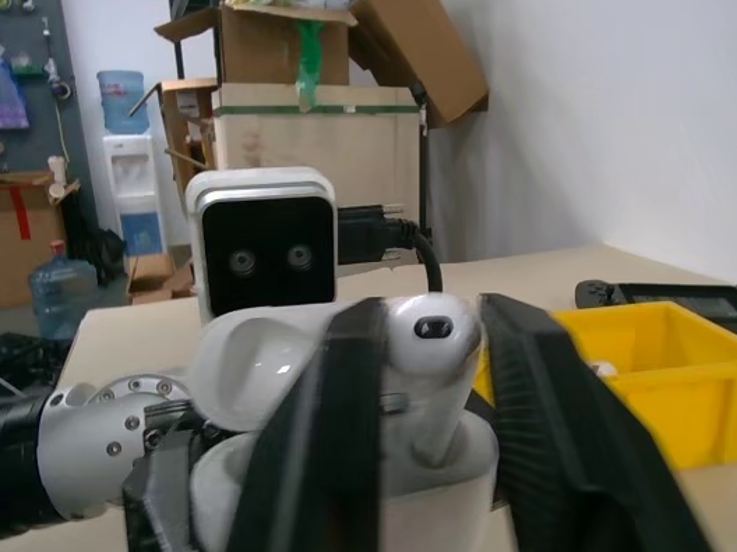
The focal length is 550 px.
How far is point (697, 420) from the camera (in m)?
0.346
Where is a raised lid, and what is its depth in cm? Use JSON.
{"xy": [253, 349], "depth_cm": 10.5}
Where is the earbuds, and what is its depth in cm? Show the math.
Pixel: (429, 336)
Endpoints: (434, 293), (434, 467)
Size in pixels = 467 - 293 = 174 px
Real size: about 2.9 cm
Depth = focal length * real size / size in pixels = 550 * 2.9 / 174 = 9.2 cm
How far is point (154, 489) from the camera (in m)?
0.103
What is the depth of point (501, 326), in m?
0.084
